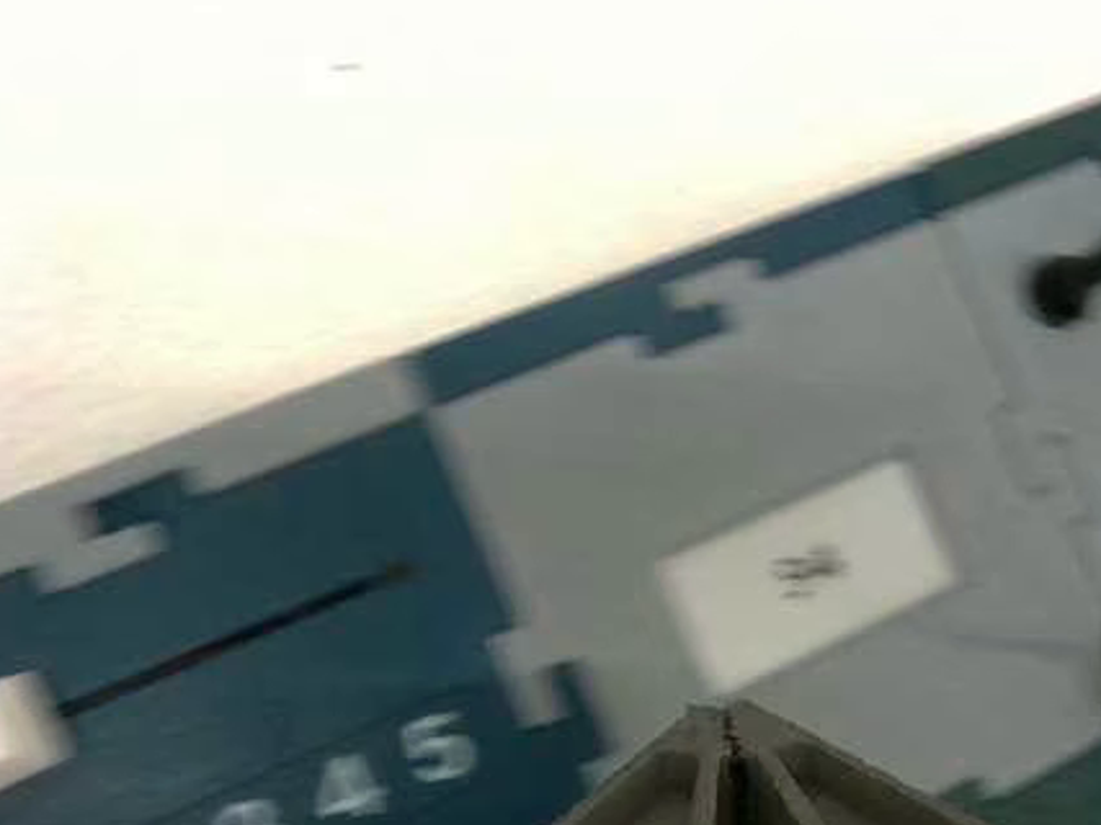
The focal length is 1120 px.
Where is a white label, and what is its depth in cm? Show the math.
Location: (834, 563)
Edge pixels: (680, 633), (929, 520)
Size in the image = sqrt((929 - 680)^2 + (633 - 520)^2) = 273 px
Real size: about 5.0 cm
Depth = focal length * real size / size in the image = 1120 * 5.0 / 273 = 20.5 cm
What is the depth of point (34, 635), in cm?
16.4
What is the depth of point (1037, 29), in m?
0.320
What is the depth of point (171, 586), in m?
0.170
